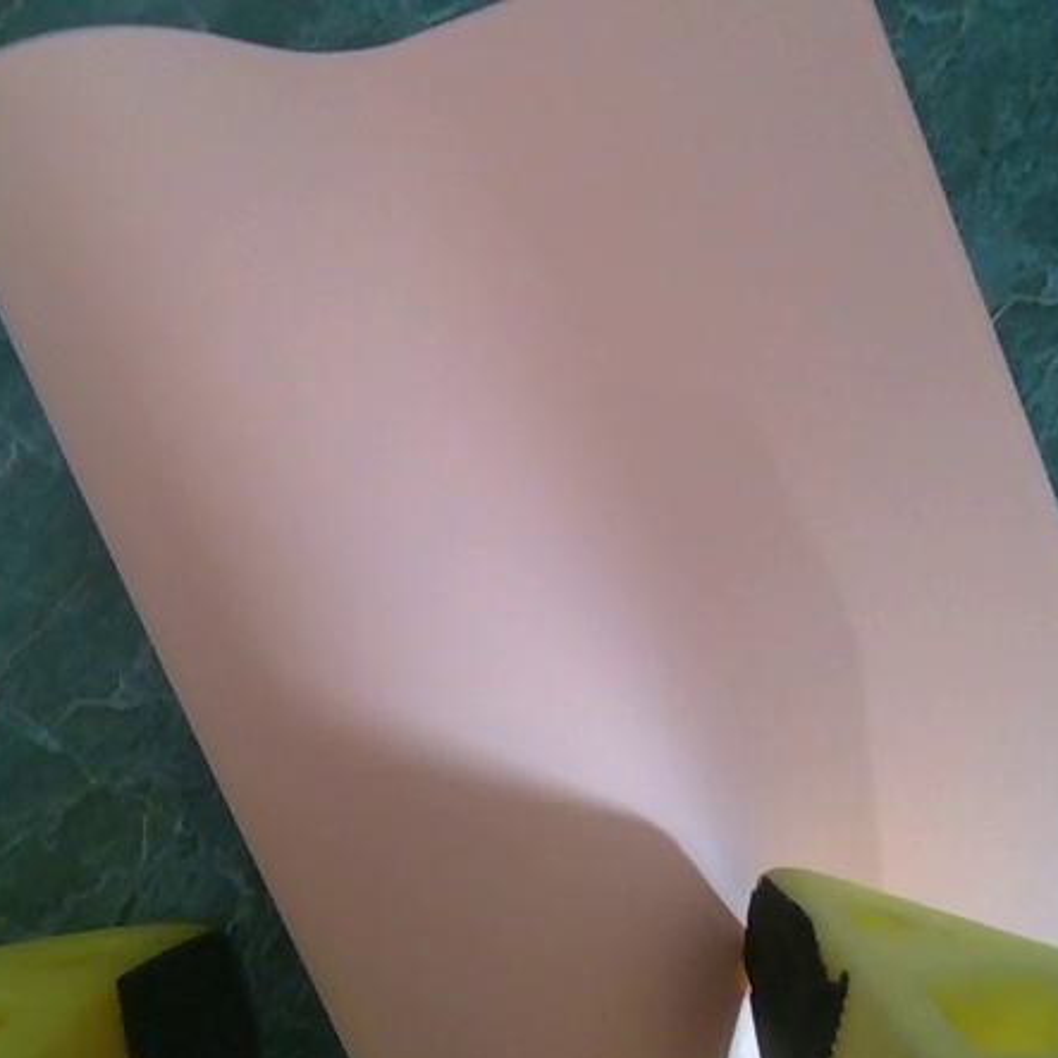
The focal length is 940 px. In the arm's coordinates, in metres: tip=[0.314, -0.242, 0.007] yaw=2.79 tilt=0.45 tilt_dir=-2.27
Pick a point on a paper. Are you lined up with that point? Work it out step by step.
Paper: at (517, 478)
Spot straight below the gripper: (468, 923)
Error right in the image ≈ 0.005 m
Error up in the image ≈ 0.044 m
Image right, in the arm's axes = (cos(yaw), sin(yaw)) = (cos(2.79), sin(2.79)) = (-0.939, 0.344)
Image up, in the arm's axes = (-sin(yaw), cos(yaw)) = (-0.344, -0.939)
Move = error right × image right + error up × image up = 0.005 × (-0.939, 0.344) + 0.044 × (-0.344, -0.939) = (-0.020, -0.040) m
New position = tip + move = (0.314, -0.242) + (-0.020, -0.040) = (0.294, -0.282) m
Length of the move = √((-0.020)² + (-0.040)²) = 0.045 m
Lined up (within 0.02 m)? 0.045 ≥ 0.02, so no
